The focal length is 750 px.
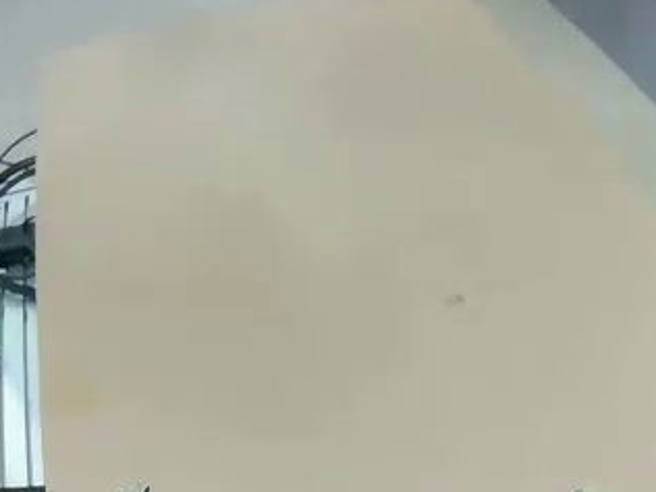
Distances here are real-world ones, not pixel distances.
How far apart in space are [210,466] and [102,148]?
41.5cm

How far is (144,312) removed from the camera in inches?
24.82

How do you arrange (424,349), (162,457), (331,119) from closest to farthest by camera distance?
(162,457) < (424,349) < (331,119)

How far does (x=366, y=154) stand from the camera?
764 mm

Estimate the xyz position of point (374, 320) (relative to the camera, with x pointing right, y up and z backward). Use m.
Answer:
(0.038, -0.061, -0.614)

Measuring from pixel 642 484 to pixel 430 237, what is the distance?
0.951 ft

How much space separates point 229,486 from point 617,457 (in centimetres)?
28.5

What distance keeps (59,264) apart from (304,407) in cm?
28.5

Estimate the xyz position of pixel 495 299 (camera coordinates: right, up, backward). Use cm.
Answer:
(14.1, -4.5, -62.2)

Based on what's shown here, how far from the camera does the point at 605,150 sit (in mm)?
755

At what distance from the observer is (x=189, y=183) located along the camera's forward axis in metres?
0.747

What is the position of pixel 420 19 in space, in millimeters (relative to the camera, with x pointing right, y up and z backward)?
(122, 300, -960)

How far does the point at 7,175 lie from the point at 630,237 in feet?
2.508

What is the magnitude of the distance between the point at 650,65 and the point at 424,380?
233.8 centimetres

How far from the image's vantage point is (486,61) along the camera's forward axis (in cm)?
88.0

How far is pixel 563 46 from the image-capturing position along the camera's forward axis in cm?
256.6

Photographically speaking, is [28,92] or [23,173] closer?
[23,173]

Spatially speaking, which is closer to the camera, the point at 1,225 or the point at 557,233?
the point at 557,233

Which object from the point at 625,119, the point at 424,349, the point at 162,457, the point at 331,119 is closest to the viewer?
the point at 162,457

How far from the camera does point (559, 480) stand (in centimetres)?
50.2

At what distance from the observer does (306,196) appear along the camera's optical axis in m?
0.724

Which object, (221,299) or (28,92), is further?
(28,92)

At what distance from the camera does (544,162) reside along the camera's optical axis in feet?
2.443
